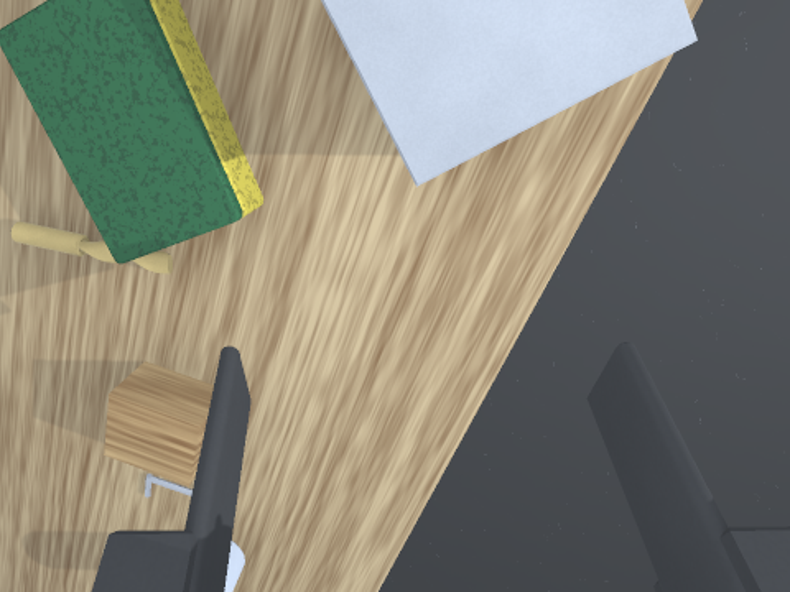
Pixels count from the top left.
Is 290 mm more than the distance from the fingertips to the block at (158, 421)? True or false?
true

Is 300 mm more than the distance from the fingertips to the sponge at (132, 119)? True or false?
true

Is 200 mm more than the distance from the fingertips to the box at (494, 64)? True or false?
true

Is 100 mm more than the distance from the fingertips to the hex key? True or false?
false

